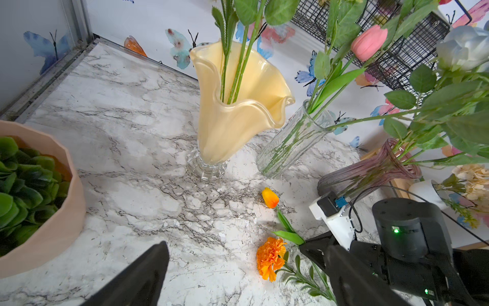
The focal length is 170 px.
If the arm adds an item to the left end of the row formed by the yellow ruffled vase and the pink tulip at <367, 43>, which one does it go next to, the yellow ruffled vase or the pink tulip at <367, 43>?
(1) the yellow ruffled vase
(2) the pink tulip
1
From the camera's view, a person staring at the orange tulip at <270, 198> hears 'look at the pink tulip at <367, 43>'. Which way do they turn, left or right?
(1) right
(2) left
1
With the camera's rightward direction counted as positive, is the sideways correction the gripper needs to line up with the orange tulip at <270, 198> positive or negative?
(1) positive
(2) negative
1
